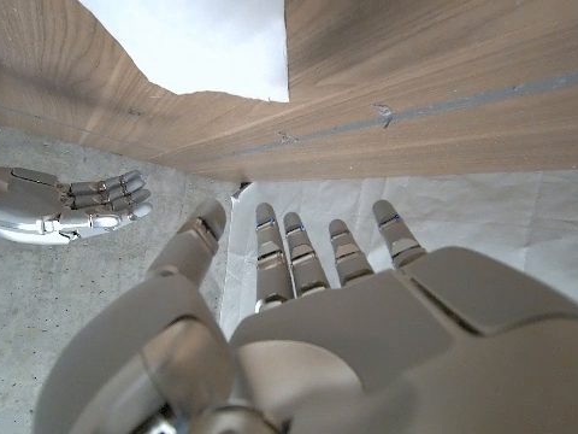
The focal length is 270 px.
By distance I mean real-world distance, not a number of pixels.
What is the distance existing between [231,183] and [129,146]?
0.441 metres

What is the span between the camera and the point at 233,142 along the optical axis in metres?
0.513

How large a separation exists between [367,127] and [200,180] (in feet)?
2.580

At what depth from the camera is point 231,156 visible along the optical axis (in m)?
0.625

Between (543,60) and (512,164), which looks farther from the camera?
(512,164)

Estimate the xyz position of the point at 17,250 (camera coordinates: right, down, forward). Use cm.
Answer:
(-73.6, 8.2, 66.3)

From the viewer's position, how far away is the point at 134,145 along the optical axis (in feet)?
2.159

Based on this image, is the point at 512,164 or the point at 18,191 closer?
the point at 18,191

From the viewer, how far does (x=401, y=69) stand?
234 mm

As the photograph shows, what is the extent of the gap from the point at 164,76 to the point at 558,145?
453 mm

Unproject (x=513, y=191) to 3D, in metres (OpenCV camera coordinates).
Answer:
(0.342, -0.036, 0.444)

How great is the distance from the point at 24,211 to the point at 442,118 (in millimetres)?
479

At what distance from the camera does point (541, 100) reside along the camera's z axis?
0.256m

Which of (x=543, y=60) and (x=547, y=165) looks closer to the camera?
(x=543, y=60)

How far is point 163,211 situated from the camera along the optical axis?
92.0cm

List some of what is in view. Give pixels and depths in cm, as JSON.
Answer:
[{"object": "paper towel", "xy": [208, 44], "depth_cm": 21.9}]

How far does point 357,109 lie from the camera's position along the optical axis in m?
0.313

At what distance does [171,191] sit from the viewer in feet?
3.065
